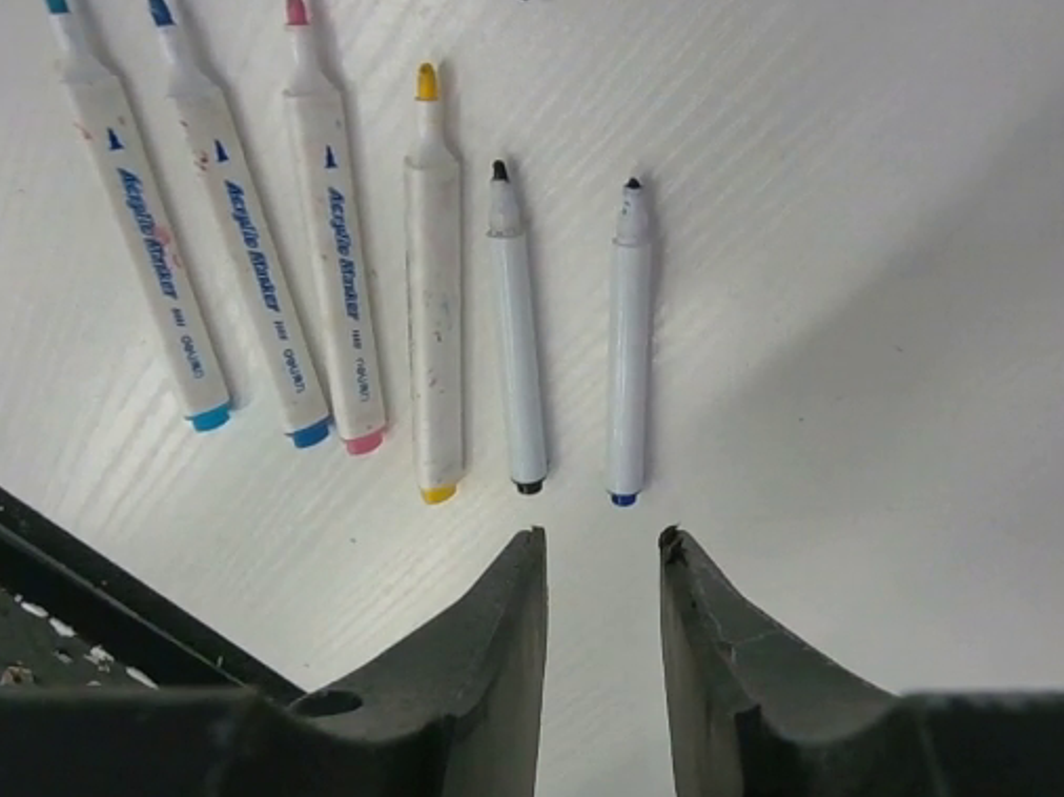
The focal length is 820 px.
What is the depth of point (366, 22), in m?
0.173
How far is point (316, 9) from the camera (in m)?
0.173
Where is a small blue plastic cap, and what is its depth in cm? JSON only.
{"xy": [205, 423], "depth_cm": 22.9}
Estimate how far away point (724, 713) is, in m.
0.070
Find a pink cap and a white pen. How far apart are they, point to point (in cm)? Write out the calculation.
Pink cap: at (369, 444), depth ≈ 22.4 cm
White pen: at (514, 293), depth ≈ 19.3 cm
Offset across the image ≈ 5.6 cm
Depth offset = 22.4 − 19.3 = 3.1 cm
Distance = √(offset across the image² + depth offset²) = √(5.6² + 3.1²) = 6.4 cm
